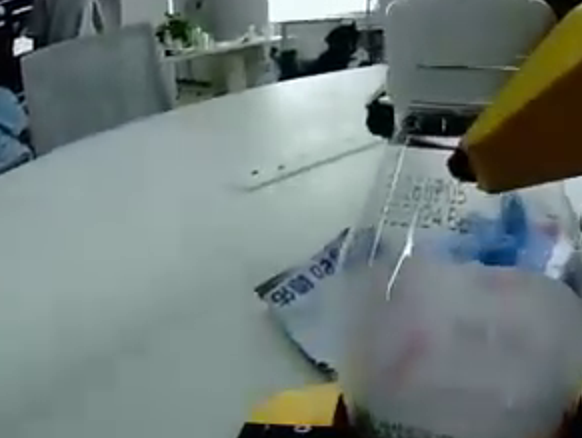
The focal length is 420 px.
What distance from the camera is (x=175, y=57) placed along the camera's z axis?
312.9cm

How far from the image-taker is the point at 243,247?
36.0 cm

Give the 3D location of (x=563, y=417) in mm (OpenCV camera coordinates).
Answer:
(53, 43, 68)

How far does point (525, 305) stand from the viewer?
0.210 ft

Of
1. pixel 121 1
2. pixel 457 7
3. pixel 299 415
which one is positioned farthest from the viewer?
pixel 121 1

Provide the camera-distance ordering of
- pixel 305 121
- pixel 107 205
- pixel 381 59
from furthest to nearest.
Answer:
pixel 381 59, pixel 305 121, pixel 107 205

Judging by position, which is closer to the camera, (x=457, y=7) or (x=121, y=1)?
(x=457, y=7)

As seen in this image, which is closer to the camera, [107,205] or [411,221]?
[411,221]

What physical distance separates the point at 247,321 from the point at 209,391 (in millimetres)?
61

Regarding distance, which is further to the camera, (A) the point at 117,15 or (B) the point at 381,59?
(A) the point at 117,15

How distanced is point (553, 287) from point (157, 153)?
66.6 centimetres

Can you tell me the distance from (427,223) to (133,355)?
24.8 centimetres

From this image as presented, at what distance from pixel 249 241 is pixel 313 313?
131 mm

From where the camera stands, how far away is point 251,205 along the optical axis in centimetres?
43.4

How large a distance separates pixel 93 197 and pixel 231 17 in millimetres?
4927

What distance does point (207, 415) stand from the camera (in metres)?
0.210

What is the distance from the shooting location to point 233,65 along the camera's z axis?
12.872 ft

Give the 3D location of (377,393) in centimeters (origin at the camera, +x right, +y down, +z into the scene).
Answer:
(1.5, 3.5, 7.8)

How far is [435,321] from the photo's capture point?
6.9 centimetres

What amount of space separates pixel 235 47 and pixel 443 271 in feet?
11.542

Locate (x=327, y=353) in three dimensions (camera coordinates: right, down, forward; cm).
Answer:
(1.7, 7.3, 22.4)

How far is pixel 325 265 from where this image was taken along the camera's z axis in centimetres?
28.4

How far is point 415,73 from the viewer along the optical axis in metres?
0.071
